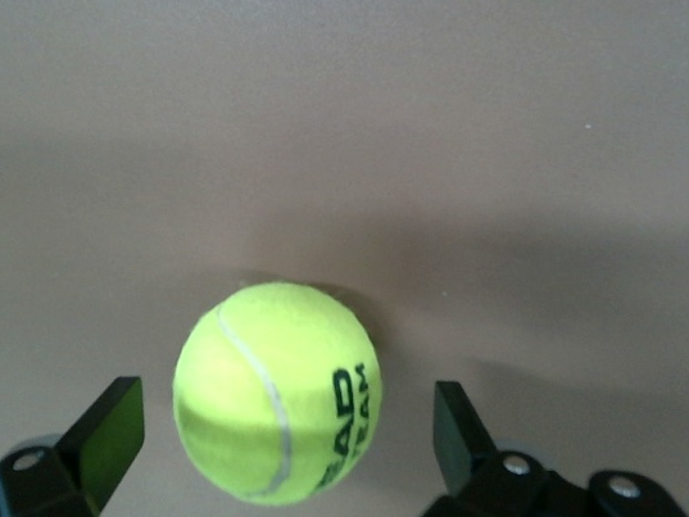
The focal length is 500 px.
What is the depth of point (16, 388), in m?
0.212
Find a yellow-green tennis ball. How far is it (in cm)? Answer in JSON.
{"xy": [277, 382], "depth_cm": 13.1}
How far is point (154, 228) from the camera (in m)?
0.188
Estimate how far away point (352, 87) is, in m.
0.166
